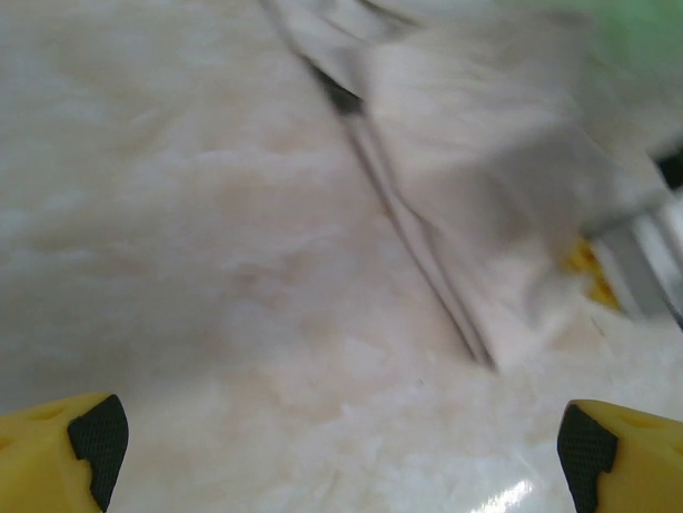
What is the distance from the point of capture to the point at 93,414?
0.274 feet

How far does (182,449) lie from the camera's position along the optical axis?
0.197 metres

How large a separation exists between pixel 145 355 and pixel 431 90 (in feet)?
0.827

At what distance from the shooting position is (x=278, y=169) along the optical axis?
0.256 meters

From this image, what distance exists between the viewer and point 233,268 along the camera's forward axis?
230 millimetres

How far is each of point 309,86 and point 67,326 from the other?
0.641 ft

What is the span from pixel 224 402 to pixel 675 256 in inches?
7.76

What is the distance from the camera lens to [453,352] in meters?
0.253

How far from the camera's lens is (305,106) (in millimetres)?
276

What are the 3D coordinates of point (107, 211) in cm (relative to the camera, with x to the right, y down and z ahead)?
(-11.8, -2.2, 21.9)

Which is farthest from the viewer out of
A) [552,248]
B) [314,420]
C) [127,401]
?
[552,248]

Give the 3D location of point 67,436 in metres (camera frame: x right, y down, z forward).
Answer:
(-0.048, 0.032, 0.076)

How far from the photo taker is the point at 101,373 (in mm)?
196

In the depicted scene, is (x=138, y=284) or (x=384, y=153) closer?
(x=138, y=284)

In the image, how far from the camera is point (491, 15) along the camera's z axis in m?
0.361

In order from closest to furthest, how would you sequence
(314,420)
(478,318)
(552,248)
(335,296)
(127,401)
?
(127,401)
(314,420)
(335,296)
(478,318)
(552,248)

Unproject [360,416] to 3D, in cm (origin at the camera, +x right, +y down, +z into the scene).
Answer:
(1.0, 8.3, 22.6)

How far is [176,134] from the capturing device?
0.244 m

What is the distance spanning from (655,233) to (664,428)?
11.1 centimetres

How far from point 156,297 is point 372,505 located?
0.484 ft

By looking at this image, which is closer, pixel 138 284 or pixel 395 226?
pixel 138 284

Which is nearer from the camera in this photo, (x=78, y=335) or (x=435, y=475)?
(x=78, y=335)

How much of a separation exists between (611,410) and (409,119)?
0.810 feet
